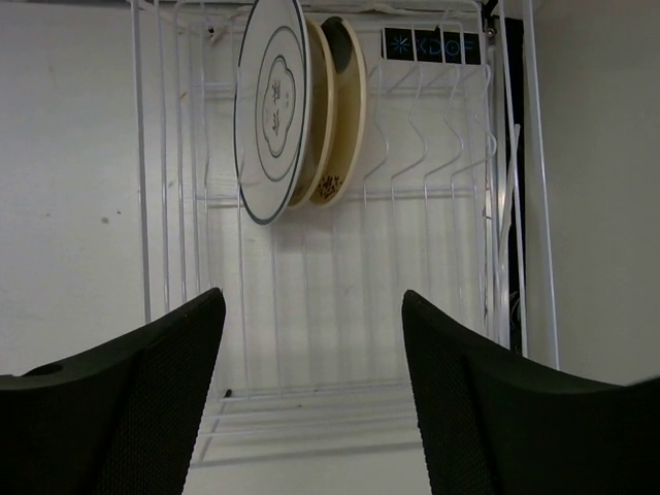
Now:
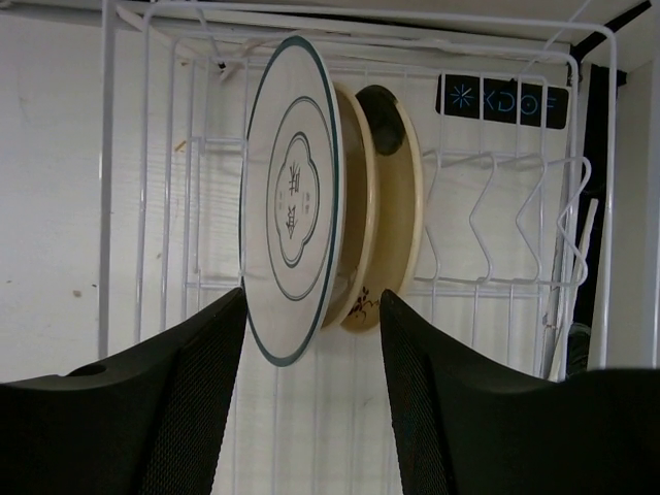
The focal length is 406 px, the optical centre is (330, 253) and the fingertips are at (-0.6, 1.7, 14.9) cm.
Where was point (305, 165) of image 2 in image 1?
[284, 77]
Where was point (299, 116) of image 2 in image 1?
[278, 42]
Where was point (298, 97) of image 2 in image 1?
[277, 28]
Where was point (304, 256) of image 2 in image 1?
[286, 143]
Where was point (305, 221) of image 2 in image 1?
[286, 114]
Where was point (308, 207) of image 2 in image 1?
[288, 103]
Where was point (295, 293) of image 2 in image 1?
[278, 175]
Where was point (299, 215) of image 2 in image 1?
[282, 113]
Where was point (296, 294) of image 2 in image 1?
[279, 175]
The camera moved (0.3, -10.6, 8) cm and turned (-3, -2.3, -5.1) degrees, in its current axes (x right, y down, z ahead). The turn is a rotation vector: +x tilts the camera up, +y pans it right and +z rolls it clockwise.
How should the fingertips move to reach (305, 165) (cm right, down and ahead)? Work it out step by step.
Match in image 1: (284, 77)
Lens distortion: small
Without the rotation = (284, 77) rotated by (3, 2.3, 5.1) degrees = (317, 49)
Shift in y = 49 - 165 = -116 px
Pixels from centre = 49 - 253 = -204 px
Depth = (focal length * move down - pixels from centre * move ahead) / shift = (406 * (-10.6) - (-204) * 8) / (-116) = (-4303.6 - (-1632)) / (-116) = -2671.6 / (-116) = 23.0 cm
Right of the camera = (x - centre x) * depth / focal length = (305 - 330) * 23.0 / 406 = -1.4 cm
Down from the camera = (y - centre y) * depth / focal length = (165 - 253) * 23.0 / 406 = -5.0 cm
Offset = (right, down, depth) - fingertips = (-1.4, -5.0, 23.0) - (-0.6, 1.7, 14.9) = (-0.8, -6.7, 8.1) cm
Would the fingertips close on that exact spot? no
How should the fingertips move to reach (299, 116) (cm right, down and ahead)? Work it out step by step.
Match in image 1: (278, 42)
Lens distortion: small
Without the rotation = (278, 42) rotated by (3, 2.3, 5.1) degrees = (314, 12)
Shift in y = 12 - 116 = -104 px
Pixels from centre = 12 - 253 = -241 px
Depth = (focal length * move down - pixels from centre * move ahead) / shift = (406 * (-10.6) - (-241) * 8) / (-104) = (-4303.6 - (-1928)) / (-104) = -2375.6 / (-104) = 22.8 cm
Right of the camera = (x - centre x) * depth / focal length = (299 - 330) * 22.8 / 406 = -1.7 cm
Down from the camera = (y - centre y) * depth / focal length = (116 - 253) * 22.8 / 406 = -7.7 cm
Offset = (right, down, depth) - fingertips = (-1.7, -7.7, 22.8) - (-0.6, 1.7, 14.9) = (-1.1, -9.4, 7.9) cm
Would the fingertips close on that exact spot? no
